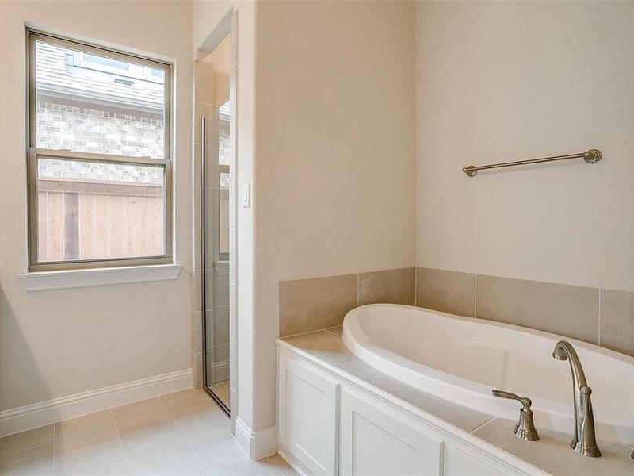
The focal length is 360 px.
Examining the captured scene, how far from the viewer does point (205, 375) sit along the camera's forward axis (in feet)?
8.18

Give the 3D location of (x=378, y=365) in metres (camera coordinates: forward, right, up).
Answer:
(1.39, 0.23, -0.48)

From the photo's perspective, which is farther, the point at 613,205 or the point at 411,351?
the point at 411,351

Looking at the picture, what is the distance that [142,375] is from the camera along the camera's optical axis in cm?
233

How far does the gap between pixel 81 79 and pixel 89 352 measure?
5.40 ft

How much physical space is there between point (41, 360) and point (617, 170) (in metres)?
2.98

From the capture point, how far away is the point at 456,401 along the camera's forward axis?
1134mm

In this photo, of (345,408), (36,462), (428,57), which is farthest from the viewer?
(428,57)

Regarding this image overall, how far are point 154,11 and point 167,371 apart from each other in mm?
2359

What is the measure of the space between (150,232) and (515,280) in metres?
2.19

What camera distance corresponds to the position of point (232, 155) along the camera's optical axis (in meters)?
1.85

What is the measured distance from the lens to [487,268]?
201 centimetres

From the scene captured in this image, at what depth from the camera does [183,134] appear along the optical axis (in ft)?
7.97

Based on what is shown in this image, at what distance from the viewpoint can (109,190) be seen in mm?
2226

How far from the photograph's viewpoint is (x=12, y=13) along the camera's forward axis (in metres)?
1.86

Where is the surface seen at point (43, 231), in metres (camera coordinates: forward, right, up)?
(2.04, -1.57, 0.04)

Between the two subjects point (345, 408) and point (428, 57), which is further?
point (428, 57)

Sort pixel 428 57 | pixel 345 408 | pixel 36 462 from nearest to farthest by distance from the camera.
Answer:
pixel 345 408, pixel 36 462, pixel 428 57

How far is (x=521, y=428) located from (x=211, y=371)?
1.99 metres

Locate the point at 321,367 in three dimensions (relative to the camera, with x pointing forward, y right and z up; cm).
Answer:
(149, 2, -53)

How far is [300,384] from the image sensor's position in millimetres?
1618

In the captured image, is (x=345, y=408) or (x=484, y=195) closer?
(x=345, y=408)

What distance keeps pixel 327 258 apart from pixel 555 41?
4.78ft
